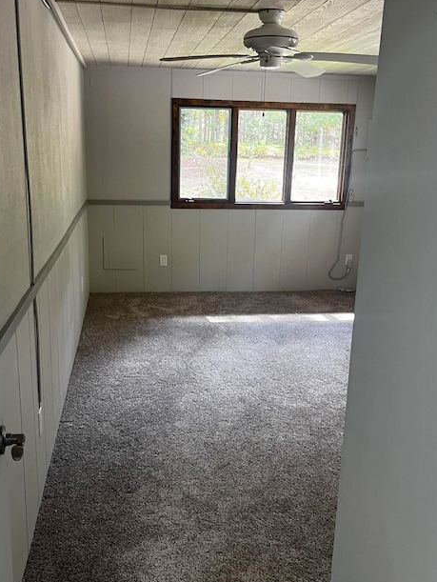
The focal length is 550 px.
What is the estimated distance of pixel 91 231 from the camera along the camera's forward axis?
5.94 meters

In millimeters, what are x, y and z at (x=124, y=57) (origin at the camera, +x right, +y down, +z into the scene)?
(-844, -2082, 5007)

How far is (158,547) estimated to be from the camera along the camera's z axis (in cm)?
222

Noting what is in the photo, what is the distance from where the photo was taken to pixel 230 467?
281 centimetres

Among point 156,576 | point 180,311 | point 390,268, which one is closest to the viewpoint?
point 390,268

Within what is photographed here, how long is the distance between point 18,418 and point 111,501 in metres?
0.74

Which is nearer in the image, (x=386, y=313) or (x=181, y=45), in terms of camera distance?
(x=386, y=313)

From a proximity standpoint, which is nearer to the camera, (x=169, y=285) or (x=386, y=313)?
(x=386, y=313)

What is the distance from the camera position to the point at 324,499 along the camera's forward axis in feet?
8.44

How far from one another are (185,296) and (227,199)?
1.15 meters

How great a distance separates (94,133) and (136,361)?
2764mm

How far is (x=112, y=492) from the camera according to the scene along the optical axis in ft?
8.40

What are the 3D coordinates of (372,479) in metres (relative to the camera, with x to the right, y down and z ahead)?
(0.39, 0.48, 1.41)

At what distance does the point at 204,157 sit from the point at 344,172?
61.7 inches

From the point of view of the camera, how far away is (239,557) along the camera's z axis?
2.17m

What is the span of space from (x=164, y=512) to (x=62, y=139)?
253 cm

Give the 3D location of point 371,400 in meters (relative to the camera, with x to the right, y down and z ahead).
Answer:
(0.39, 0.28, 1.43)

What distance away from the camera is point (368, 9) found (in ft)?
10.5

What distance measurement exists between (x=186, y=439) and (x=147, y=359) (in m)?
1.26

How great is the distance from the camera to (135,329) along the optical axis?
4.95 metres

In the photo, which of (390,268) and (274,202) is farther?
(274,202)

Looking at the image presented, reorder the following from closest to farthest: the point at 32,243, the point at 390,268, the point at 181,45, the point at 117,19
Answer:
1. the point at 390,268
2. the point at 32,243
3. the point at 117,19
4. the point at 181,45

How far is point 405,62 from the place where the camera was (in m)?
1.25
